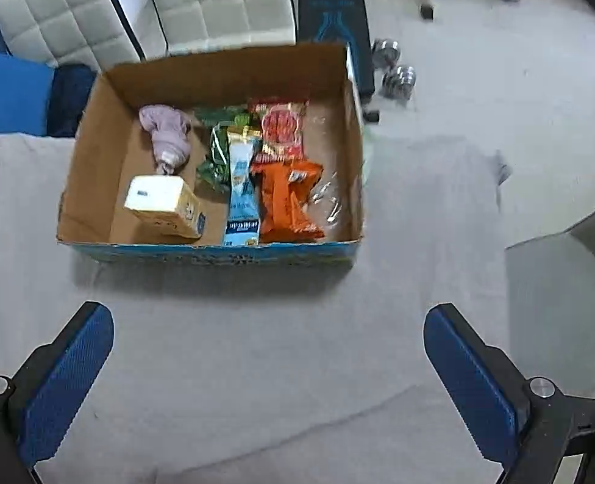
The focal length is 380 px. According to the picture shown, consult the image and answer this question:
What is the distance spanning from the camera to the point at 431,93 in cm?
136.8

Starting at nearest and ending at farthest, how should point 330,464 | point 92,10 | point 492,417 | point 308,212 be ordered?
point 492,417, point 330,464, point 308,212, point 92,10

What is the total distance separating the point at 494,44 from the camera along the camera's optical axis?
1.451 meters

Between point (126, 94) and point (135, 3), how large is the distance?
1.595 metres

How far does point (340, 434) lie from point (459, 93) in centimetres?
142.2

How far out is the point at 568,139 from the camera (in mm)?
1264

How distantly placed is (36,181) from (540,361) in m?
0.974

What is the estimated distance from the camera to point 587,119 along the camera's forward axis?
4.243 feet

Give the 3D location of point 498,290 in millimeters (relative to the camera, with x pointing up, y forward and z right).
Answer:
(-64, 400, 238)

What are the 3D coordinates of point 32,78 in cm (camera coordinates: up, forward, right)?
(43.2, 78.0, -73.7)

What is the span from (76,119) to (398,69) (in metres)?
1.149

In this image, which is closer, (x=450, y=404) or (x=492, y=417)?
(x=492, y=417)

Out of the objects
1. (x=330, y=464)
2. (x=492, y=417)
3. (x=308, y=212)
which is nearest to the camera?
(x=492, y=417)

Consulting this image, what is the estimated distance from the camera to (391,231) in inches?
16.84

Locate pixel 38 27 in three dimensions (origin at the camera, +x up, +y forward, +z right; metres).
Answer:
(0.590, 0.752, -0.742)

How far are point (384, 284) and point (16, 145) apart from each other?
624 mm

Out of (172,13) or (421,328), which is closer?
(421,328)

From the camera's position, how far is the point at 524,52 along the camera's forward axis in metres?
1.429

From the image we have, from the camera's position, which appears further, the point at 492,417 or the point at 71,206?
the point at 71,206

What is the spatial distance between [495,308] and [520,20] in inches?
76.19

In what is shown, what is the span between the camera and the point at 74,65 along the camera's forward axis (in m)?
0.868

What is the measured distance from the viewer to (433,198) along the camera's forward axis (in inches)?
17.26

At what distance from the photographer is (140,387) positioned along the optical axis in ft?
1.254
